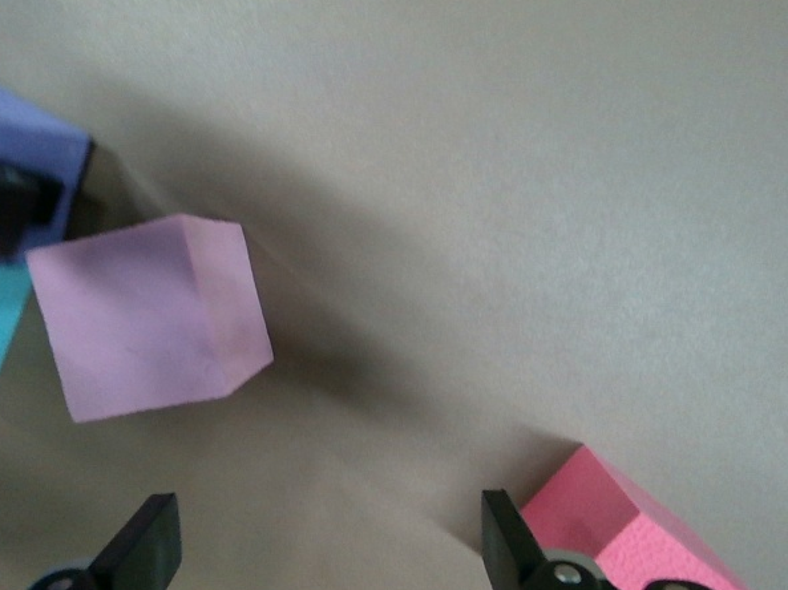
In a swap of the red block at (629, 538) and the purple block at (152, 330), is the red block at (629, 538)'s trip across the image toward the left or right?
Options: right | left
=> left
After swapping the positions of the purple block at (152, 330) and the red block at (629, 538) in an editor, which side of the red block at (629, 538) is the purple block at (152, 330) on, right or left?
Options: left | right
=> right
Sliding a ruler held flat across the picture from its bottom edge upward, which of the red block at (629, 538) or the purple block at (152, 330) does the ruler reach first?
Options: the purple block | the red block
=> the red block
